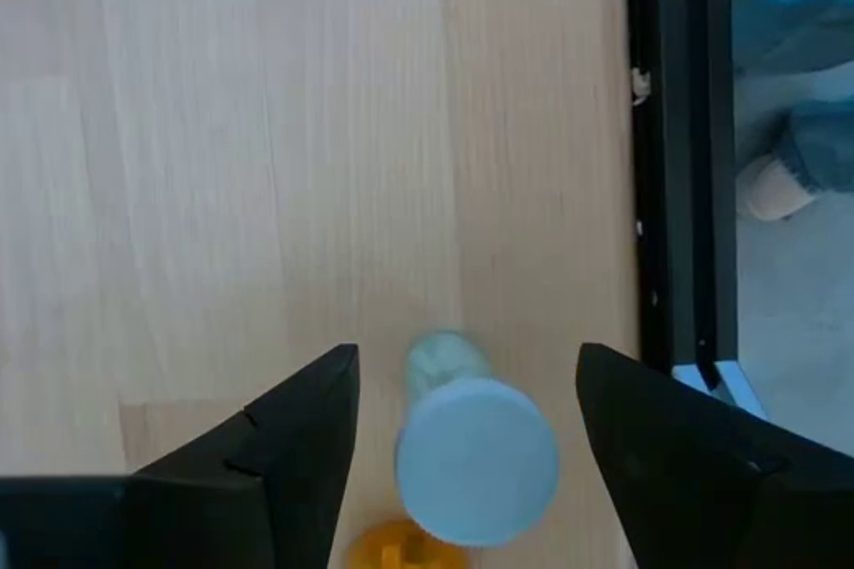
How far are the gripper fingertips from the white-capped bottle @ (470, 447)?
1.1 in
